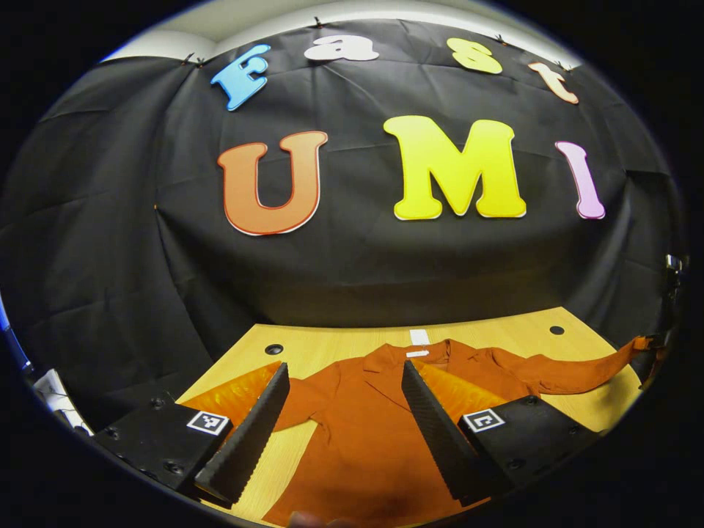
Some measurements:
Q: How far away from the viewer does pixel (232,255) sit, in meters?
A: 0.590 meters
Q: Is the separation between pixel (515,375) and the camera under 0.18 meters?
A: no
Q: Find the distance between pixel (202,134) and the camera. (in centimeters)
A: 52.1 centimeters
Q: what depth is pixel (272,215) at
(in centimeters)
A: 54.9 centimeters
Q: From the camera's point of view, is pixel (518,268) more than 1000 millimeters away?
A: no
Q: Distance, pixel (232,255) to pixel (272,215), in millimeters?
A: 176 millimeters
